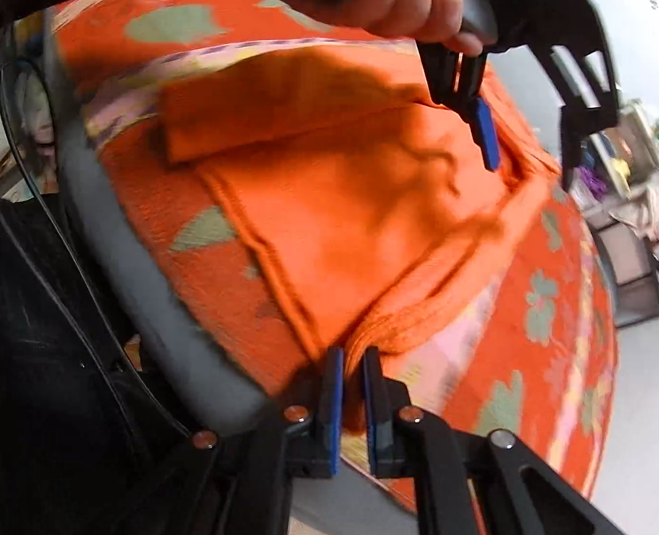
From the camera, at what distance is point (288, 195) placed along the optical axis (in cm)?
12.5

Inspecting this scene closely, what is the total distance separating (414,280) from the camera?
0.440 ft

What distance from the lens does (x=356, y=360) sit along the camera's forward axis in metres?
0.105

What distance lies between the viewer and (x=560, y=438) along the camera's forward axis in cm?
15.6

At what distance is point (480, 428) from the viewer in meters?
0.126

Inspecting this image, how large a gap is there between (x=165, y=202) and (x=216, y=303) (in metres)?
0.046

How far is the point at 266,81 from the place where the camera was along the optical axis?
0.123 metres

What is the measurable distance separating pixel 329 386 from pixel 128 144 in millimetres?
127

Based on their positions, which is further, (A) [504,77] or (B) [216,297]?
(A) [504,77]

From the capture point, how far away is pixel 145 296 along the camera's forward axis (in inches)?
3.58

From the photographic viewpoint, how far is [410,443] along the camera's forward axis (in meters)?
0.066

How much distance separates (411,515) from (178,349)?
0.119 metres

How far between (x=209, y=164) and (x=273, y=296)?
62 millimetres

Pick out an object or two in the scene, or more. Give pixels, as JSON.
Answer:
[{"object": "blanket", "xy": [545, 352]}, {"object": "orange sweater", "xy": [351, 217]}]

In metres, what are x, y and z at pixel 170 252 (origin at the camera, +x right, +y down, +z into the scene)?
(-0.058, -0.006, 0.098)

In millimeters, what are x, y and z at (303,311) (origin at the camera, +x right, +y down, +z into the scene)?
(-10, 16, 108)

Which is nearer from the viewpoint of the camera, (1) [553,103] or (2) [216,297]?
(2) [216,297]

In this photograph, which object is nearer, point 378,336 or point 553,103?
point 378,336
